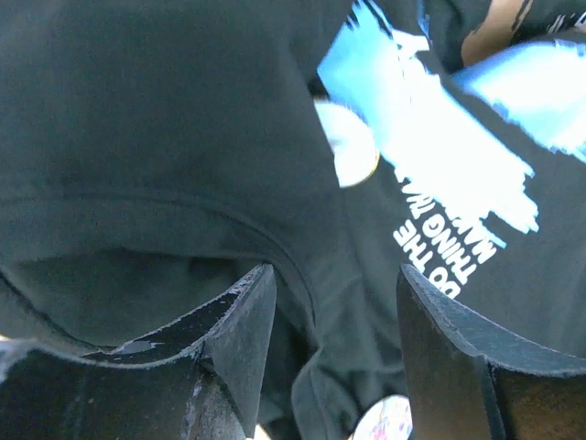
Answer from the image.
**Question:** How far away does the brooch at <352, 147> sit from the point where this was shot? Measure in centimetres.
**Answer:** approx. 16.7 cm

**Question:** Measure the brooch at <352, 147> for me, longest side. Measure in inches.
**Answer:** approx. 1.3 in

